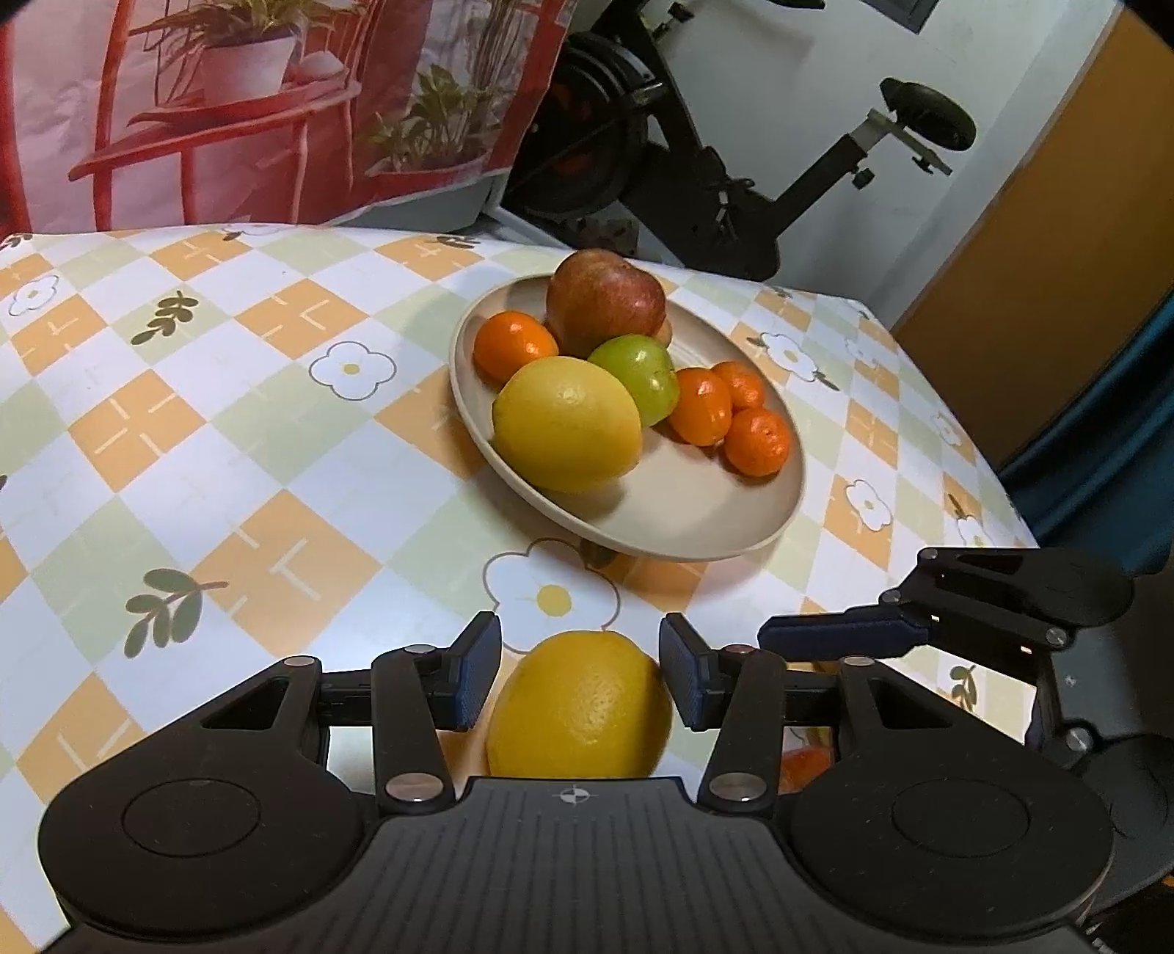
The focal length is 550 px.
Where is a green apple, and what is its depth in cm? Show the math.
Location: (637, 379)
Opposite edges: (614, 338), (673, 409)
Span in pixels = sqrt((673 - 614)^2 + (409 - 338)^2) = 92 px
Actual span ≈ 4.4 cm
Depth = focal length * actual span / span in pixels = 550 * 4.4 / 92 = 26.3 cm
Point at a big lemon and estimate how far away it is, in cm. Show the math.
Location: (565, 422)
Opposite edges: (514, 373), (618, 477)
Span in pixels = sqrt((618 - 514)^2 + (477 - 373)^2) = 147 px
Actual span ≈ 5.9 cm
Depth = focal length * actual span / span in pixels = 550 * 5.9 / 147 = 22.1 cm
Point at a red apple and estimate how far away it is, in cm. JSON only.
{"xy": [606, 300], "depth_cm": 25.9}
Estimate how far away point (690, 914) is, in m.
0.039
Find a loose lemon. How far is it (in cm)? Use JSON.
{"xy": [580, 707], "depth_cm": 12.9}
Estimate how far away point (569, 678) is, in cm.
13.6
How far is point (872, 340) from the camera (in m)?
0.507
